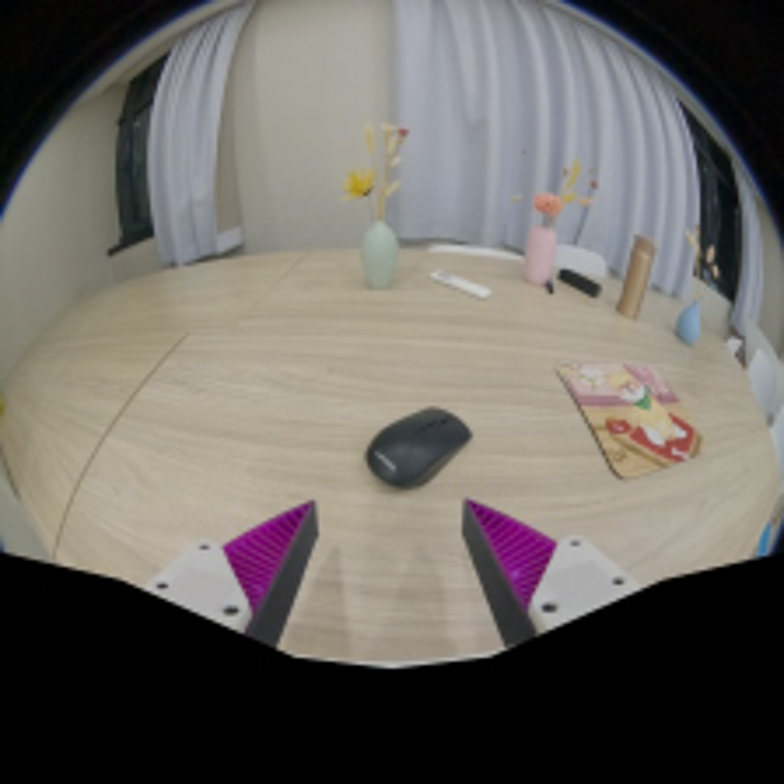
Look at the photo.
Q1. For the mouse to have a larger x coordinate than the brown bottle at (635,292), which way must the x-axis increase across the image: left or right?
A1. Left.

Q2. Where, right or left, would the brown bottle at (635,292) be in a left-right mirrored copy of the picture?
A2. Left.

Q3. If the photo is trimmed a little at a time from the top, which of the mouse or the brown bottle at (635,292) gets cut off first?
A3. The brown bottle.

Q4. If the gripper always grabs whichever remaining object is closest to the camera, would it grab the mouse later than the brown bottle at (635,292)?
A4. No.

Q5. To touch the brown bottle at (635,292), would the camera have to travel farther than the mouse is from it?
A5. Yes.

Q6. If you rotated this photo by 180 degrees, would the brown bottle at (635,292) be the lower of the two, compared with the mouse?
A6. Yes.

